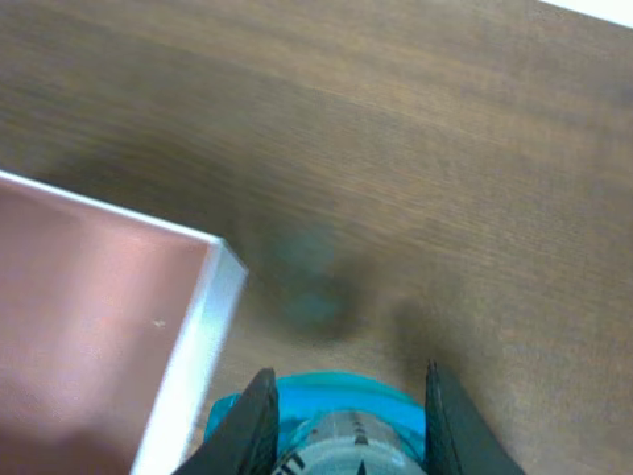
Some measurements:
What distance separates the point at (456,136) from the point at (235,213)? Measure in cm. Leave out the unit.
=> 17.7
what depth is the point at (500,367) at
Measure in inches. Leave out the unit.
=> 11.2
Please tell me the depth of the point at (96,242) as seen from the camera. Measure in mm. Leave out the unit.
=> 298
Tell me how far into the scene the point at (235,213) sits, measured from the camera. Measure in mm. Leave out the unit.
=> 307
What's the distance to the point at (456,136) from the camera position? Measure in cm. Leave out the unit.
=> 32.6
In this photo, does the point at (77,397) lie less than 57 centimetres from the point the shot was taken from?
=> Yes
